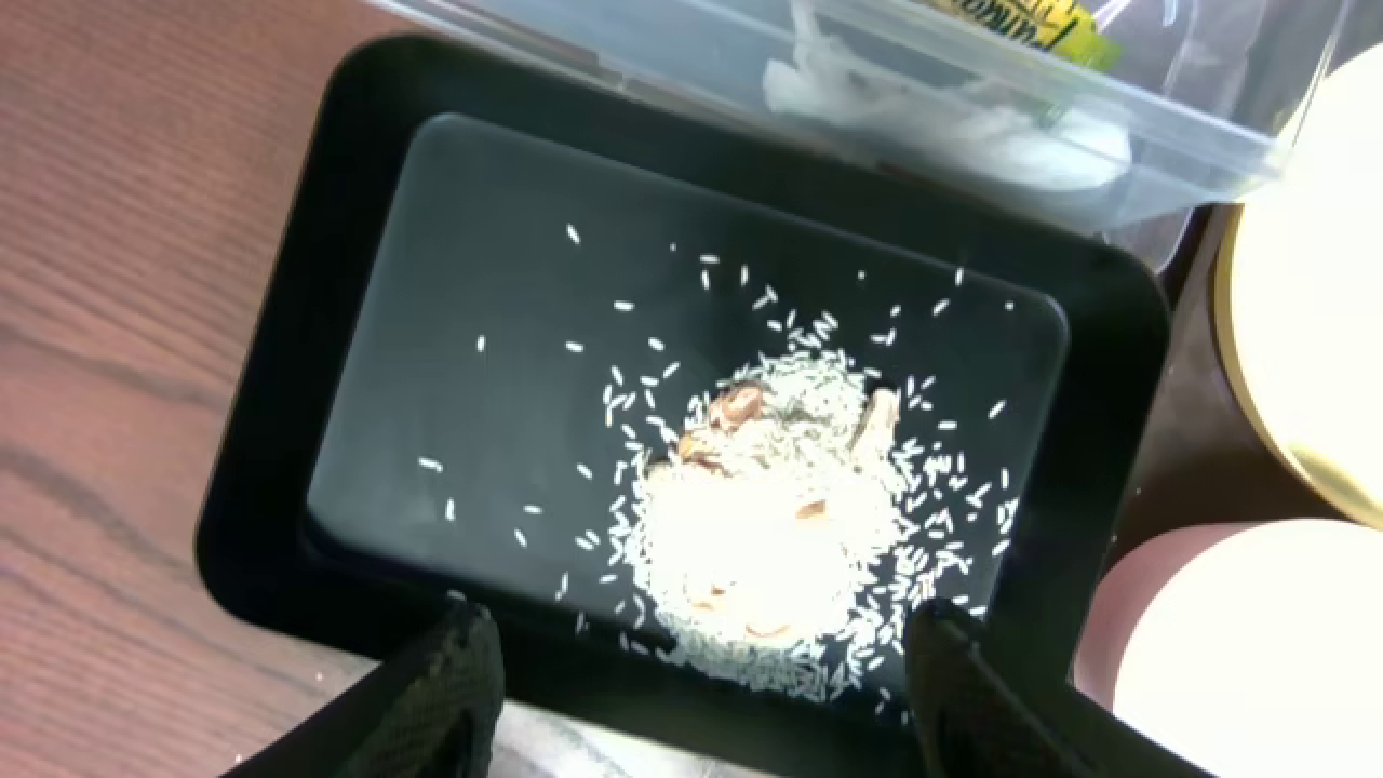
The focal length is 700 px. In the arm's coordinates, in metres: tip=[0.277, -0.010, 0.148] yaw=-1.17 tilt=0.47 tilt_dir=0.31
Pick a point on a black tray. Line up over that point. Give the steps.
Black tray: at (472, 152)
Where the gripper would land: (672, 490)
Offset right in the image ≈ -0.073 m
Offset up in the image ≈ 0.118 m
Image right, in the arm's axes = (cos(yaw), sin(yaw)) = (cos(-1.17), sin(-1.17)) = (0.390, -0.921)
Image up, in the arm's axes = (-sin(yaw), cos(yaw)) = (0.921, 0.390)
Move = offset right × image right + offset up × image up = -0.073 × (0.390, -0.921) + 0.118 × (0.921, 0.390) = (0.080, 0.113) m
Target = tip + move = (0.277, -0.010) + (0.080, 0.113) = (0.357, 0.103) m
Distance to move = √(0.080² + 0.113²) = 0.138 m
Lined up to begin with (within 0.02 m)? 0.138 ≥ 0.02, so no
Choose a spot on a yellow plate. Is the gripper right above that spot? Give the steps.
Yellow plate: at (1299, 277)
Where the gripper would land: (672, 490)
Offset right in the image ≈ 0.227 m
Offset up in the image ≈ 0.080 m
Image right, in the arm's axes = (cos(yaw), sin(yaw)) = (cos(-1.17), sin(-1.17)) = (0.390, -0.921)
Image up, in the arm's axes = (-sin(yaw), cos(yaw)) = (0.921, 0.390)
Move = offset right × image right + offset up × image up = 0.227 × (0.390, -0.921) + 0.080 × (0.921, 0.390) = (0.162, -0.178) m
Target = tip + move = (0.277, -0.010) + (0.162, -0.178) = (0.439, -0.188) m
Distance to move = √(0.162² + (-0.178)²) = 0.241 m
Lined up (within 0.02 m)? 0.241 ≥ 0.02, so no
